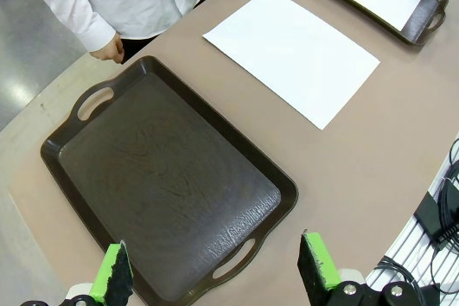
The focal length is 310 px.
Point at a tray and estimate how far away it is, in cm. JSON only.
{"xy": [157, 174], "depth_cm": 52.0}
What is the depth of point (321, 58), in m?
0.561
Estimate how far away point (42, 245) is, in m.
0.508
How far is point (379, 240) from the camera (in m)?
0.430
